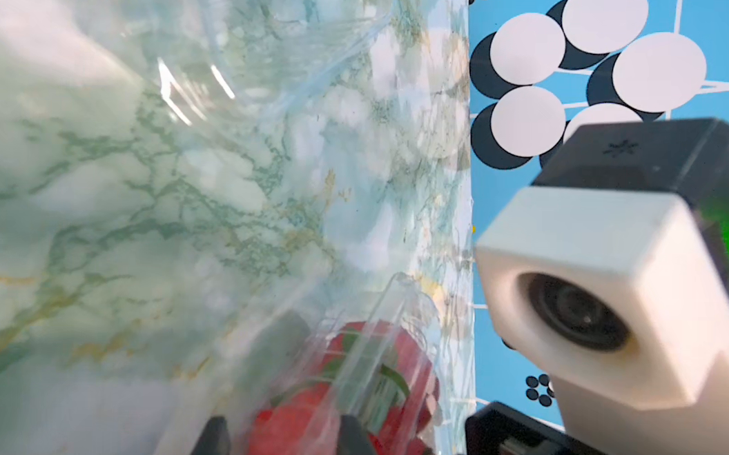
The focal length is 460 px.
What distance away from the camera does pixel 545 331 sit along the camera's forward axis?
0.110 metres

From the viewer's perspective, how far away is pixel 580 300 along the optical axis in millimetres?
100

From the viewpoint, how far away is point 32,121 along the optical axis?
64 mm

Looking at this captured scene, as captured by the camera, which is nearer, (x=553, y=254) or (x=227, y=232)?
(x=553, y=254)

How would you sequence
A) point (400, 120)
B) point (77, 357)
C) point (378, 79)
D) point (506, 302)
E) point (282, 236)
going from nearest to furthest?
1. point (77, 357)
2. point (506, 302)
3. point (282, 236)
4. point (378, 79)
5. point (400, 120)

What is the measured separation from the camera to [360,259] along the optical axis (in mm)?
216

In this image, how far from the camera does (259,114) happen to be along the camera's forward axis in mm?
129

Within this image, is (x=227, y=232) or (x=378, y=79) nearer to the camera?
(x=227, y=232)

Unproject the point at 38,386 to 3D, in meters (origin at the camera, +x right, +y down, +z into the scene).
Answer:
(-0.054, 0.025, 0.070)

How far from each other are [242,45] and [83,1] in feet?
0.169

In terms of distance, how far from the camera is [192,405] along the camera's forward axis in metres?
0.108

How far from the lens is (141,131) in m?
0.087

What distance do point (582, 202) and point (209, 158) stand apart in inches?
3.15

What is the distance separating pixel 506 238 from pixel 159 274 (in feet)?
0.239

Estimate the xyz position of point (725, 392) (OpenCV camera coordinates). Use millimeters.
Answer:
(63, 27, 101)

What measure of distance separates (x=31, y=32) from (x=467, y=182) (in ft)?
1.655

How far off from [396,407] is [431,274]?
0.766ft

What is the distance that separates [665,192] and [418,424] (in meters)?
0.082

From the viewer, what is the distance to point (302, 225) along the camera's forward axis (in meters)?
0.159

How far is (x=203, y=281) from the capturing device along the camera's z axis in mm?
109

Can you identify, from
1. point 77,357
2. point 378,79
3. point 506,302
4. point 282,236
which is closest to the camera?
point 77,357

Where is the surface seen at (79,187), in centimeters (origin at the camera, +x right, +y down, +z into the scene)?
(-5.0, -0.6, 7.4)

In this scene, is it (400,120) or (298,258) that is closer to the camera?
(298,258)
